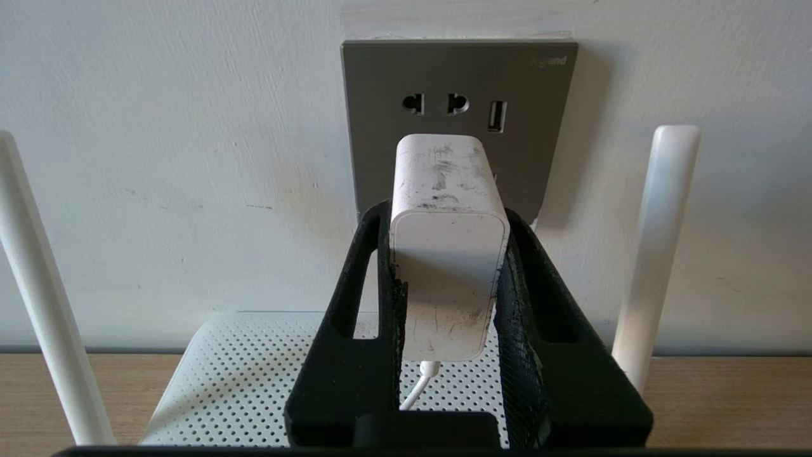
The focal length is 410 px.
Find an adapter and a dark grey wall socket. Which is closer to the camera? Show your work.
Adapter: at (446, 254), depth ≈ 10.2 cm
Dark grey wall socket: at (460, 77), depth ≈ 16.5 cm
Comparison: 10.2 < 16.5
Answer: adapter
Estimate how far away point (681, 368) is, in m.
0.273
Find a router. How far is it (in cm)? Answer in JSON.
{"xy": [254, 374], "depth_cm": 22.9}
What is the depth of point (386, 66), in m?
0.164
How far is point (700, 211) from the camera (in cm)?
21.2
